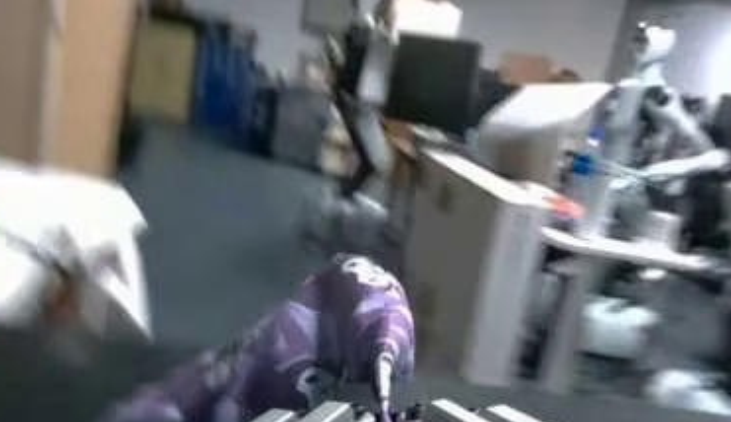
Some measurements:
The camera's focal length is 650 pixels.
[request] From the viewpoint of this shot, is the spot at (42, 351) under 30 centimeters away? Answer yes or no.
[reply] no
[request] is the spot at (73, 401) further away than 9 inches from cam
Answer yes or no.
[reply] yes
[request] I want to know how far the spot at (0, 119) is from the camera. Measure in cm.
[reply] ~197.9 centimeters
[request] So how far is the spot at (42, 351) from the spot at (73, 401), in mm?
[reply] ~89 millimeters
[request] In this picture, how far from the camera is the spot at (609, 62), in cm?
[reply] ~682.3 centimeters
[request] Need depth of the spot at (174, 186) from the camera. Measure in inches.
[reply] ~180.2 inches
